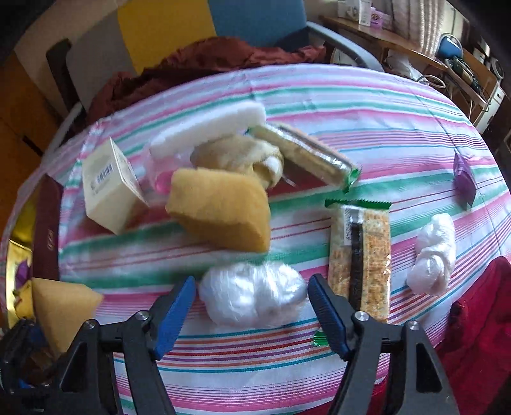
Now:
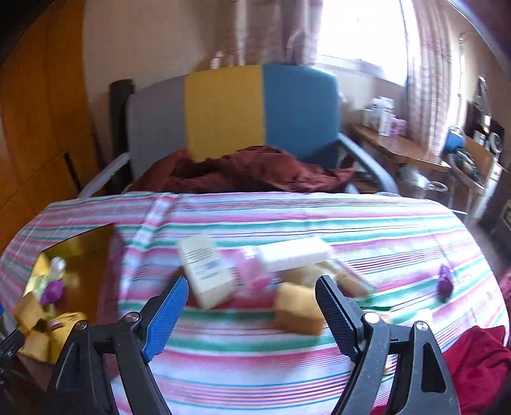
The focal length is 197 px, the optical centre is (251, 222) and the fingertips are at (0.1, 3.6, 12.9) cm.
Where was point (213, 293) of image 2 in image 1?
[107, 208]
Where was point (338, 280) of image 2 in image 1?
[293, 158]
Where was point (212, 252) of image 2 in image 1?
[108, 159]
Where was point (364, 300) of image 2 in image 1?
[342, 190]
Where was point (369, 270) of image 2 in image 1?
[347, 146]
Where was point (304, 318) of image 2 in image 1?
[212, 222]
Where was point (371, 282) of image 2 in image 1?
[352, 162]
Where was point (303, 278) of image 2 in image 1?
[221, 158]
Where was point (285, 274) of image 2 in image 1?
[196, 158]
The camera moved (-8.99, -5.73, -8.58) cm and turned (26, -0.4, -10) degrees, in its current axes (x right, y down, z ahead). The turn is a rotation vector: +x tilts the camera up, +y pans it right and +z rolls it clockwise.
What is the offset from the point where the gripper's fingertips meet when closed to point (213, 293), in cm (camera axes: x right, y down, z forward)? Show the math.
Match in image 1: (107, 208)
Lens distortion: too large to triangulate
Depth ≈ 23.4 cm
Right of the camera ≈ -4.8 cm
Down from the camera ≈ 8.9 cm
Offset = (right, down, depth) - fingertips = (-4.8, 8.9, 23.4) - (0.1, 3.6, 12.9) = (-4.9, 5.3, 10.5) cm
Between the fingers? no
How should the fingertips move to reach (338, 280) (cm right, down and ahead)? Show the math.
Match in image 1: (293, 158)
Lens distortion: too large to triangulate
Depth ≈ 25.4 cm
Right of the camera ≈ 12.5 cm
Down from the camera ≈ 8.3 cm
Offset = (right, down, depth) - fingertips = (12.5, 8.3, 25.4) - (0.1, 3.6, 12.9) = (12.4, 4.7, 12.5) cm
Between the fingers? no
